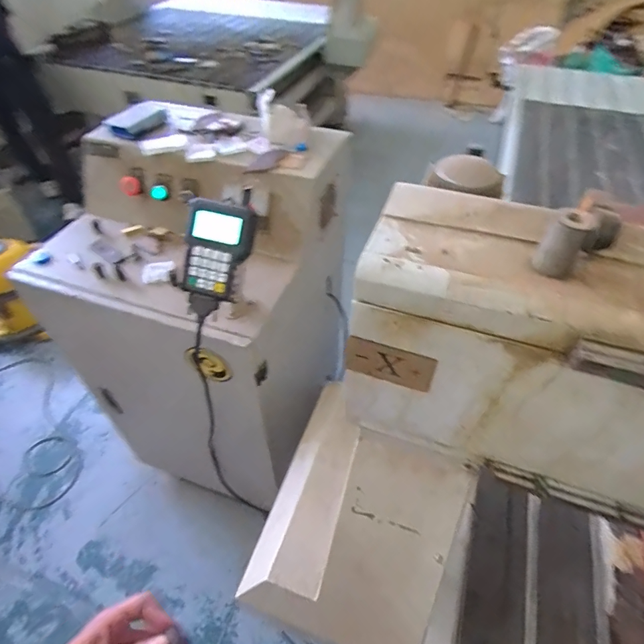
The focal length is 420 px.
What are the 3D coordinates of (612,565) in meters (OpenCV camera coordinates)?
(0.464, 0.390, 0.670)

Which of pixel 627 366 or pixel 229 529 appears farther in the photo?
pixel 229 529

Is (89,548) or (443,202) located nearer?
(443,202)

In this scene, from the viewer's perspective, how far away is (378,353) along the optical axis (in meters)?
0.385

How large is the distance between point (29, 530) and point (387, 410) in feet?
5.063

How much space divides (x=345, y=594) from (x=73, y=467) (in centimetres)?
136.2

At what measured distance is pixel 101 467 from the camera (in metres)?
1.536

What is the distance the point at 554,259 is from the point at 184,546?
1.430 metres

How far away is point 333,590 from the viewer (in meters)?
0.572

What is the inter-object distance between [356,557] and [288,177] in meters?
0.671

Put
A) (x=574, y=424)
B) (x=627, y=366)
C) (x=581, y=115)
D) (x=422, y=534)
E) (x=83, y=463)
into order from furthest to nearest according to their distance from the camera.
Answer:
(x=581, y=115) > (x=83, y=463) > (x=422, y=534) > (x=574, y=424) > (x=627, y=366)

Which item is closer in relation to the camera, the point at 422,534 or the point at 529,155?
the point at 422,534

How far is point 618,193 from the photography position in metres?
1.479

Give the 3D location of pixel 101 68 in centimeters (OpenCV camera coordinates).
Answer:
(-122.4, -140.8, 232.7)

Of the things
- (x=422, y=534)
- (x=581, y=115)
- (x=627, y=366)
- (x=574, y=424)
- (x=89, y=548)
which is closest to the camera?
(x=627, y=366)

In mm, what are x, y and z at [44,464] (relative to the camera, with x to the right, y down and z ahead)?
(-1021, 525, 1547)

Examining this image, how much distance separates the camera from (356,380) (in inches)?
17.02

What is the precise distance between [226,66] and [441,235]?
262.4cm

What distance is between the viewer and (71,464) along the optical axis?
154.3 centimetres

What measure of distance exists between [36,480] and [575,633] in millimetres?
1663

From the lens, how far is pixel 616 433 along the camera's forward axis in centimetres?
34.9

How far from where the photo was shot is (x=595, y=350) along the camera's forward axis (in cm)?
29.1

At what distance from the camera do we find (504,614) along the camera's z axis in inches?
24.25
